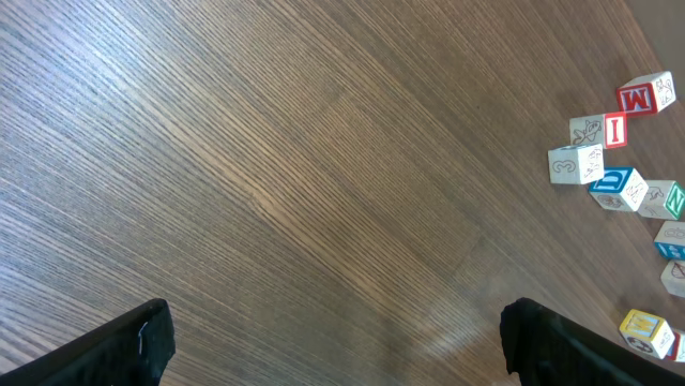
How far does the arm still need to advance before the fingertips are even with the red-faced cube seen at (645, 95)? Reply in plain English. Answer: Along the gripper's pointing direction, the red-faced cube seen at (645, 95) lies ahead of the fingertips by 26.1 cm.
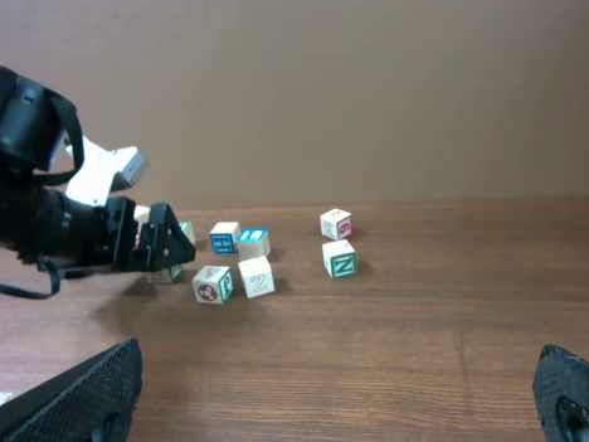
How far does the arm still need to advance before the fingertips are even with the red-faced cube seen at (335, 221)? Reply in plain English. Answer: Along the gripper's pointing direction, the red-faced cube seen at (335, 221) lies ahead of the fingertips by 40.0 cm.
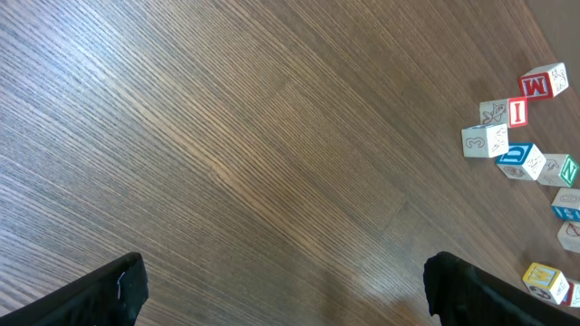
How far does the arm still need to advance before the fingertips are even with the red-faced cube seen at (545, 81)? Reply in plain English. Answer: Along the gripper's pointing direction, the red-faced cube seen at (545, 81) lies ahead of the fingertips by 26.0 cm.
